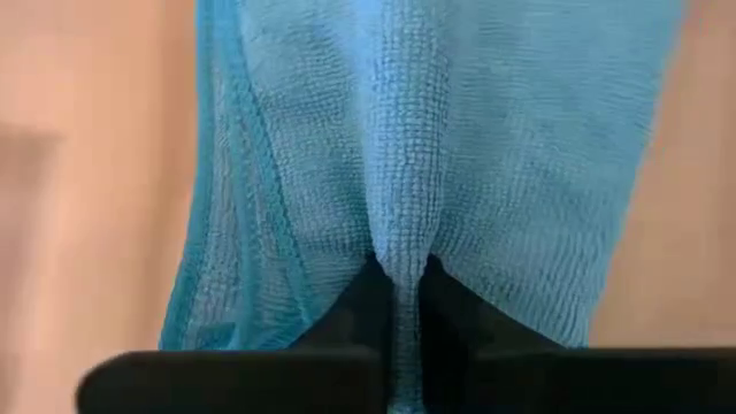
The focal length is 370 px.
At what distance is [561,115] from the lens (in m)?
0.11

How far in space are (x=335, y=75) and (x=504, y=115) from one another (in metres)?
0.05

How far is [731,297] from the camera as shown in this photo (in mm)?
105

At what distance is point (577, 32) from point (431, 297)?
9.5 centimetres

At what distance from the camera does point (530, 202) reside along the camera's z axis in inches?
4.34

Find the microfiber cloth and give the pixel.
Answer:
(460, 151)

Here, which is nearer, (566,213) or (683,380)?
(683,380)

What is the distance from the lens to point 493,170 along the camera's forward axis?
0.359 feet

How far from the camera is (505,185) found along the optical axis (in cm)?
10.9

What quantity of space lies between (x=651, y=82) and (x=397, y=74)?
81 millimetres

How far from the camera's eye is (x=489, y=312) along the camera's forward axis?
0.227ft

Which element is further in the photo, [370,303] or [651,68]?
[651,68]

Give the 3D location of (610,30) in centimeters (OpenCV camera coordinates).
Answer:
(7.5, -5.4, 11.3)

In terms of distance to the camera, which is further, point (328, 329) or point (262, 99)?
point (262, 99)

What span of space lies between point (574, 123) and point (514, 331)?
79 mm

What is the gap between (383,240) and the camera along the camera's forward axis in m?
0.09

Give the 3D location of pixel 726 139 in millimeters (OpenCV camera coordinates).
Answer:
(107, -20, 109)

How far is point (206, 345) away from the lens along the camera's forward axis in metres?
0.10
